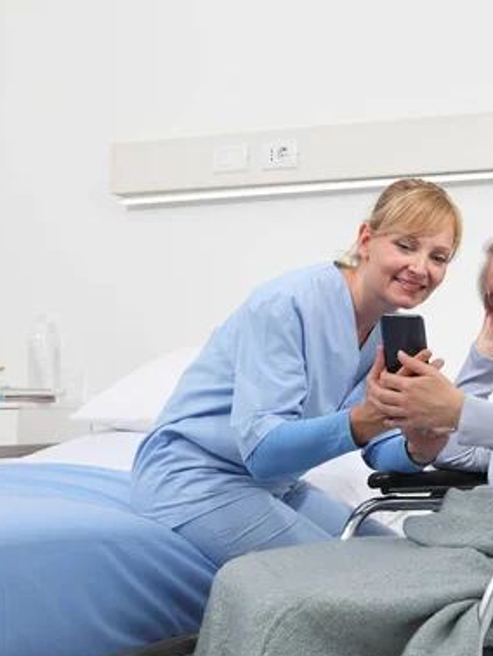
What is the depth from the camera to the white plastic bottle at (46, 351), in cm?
376.8
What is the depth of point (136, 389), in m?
3.113
